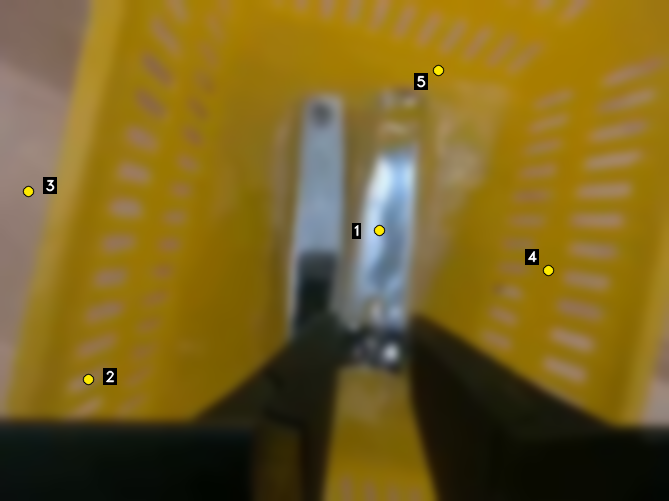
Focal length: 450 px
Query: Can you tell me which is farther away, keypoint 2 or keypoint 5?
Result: keypoint 5
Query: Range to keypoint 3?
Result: 12.8 centimeters
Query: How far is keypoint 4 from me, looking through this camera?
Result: 11.5 centimeters
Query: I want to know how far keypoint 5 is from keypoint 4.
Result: 6.5 centimeters
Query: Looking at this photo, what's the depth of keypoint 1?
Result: 11.0 centimeters
